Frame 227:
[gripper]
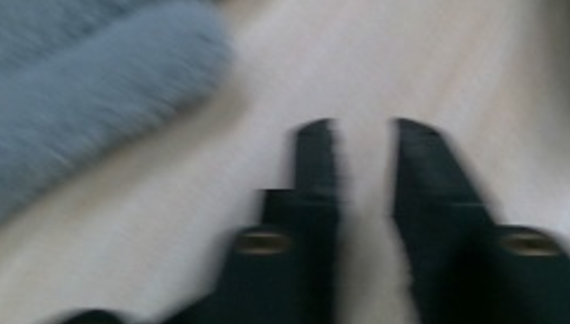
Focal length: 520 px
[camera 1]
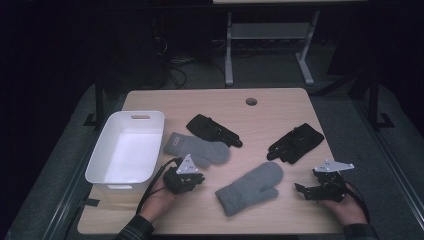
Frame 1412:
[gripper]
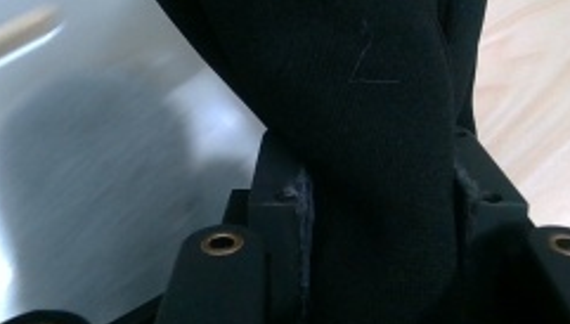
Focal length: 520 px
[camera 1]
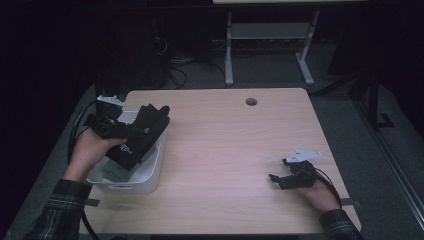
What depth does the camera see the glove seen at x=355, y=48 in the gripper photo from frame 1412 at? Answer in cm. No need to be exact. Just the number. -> 9
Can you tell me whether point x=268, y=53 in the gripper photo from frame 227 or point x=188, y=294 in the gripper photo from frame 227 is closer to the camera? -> point x=188, y=294 in the gripper photo from frame 227
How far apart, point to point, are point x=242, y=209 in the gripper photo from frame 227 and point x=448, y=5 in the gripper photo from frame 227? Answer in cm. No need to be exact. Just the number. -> 9
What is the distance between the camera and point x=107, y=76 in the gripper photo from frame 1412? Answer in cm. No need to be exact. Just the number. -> 28
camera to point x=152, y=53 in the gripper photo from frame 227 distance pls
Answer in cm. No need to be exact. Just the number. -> 13
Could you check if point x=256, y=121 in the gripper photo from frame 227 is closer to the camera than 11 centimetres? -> No
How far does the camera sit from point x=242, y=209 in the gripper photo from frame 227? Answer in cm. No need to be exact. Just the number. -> 13
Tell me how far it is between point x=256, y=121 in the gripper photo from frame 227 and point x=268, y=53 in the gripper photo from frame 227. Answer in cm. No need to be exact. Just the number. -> 2
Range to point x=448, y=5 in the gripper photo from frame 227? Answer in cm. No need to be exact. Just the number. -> 15
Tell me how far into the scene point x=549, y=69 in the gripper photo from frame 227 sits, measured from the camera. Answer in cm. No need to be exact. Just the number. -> 14
